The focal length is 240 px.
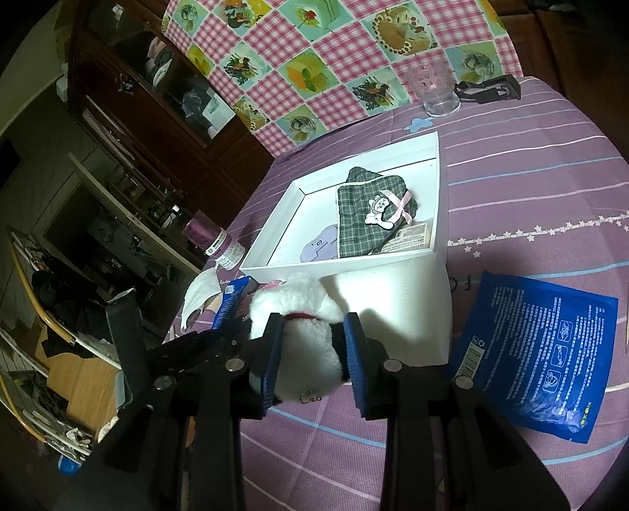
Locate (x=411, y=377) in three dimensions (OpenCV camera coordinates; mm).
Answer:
(34, 40, 71)

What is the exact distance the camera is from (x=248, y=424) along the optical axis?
0.203 m

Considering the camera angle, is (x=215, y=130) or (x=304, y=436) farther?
(x=215, y=130)

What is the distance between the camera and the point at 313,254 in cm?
27.3

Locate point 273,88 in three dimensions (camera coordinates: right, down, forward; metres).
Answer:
(-0.100, -0.450, 0.515)

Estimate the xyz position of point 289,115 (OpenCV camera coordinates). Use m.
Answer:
(-0.063, -0.402, 0.590)

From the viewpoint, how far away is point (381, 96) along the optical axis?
1.514 ft

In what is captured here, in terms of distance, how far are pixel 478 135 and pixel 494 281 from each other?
9.26 inches

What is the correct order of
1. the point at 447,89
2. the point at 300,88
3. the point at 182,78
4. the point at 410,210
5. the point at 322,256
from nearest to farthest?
1. the point at 410,210
2. the point at 322,256
3. the point at 447,89
4. the point at 300,88
5. the point at 182,78

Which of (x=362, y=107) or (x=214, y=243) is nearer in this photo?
(x=214, y=243)

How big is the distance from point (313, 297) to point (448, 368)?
0.102 m

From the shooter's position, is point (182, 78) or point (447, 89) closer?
point (447, 89)

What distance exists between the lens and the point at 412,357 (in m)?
0.120

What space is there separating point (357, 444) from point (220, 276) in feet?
1.401

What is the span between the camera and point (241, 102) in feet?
1.887

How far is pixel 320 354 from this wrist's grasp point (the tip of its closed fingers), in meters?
0.020

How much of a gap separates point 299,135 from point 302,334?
670 millimetres

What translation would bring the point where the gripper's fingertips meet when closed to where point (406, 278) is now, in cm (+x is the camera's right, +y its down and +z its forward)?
(5.4, -2.6, 0.3)

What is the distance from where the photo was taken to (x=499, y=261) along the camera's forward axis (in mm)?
150

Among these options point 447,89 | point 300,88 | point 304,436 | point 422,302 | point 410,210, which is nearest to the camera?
point 422,302

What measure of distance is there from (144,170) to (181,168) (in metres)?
0.392

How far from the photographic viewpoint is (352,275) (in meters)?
0.165

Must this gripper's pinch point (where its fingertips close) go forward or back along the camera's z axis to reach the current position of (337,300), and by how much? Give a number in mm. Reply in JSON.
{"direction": "forward", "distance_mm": 26}

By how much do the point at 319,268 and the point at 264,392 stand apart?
0.170m

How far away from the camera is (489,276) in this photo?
15.0 cm

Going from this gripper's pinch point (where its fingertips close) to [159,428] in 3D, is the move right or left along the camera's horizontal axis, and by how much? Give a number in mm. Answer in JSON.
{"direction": "left", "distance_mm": 43}

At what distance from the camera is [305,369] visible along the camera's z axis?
0.109 meters
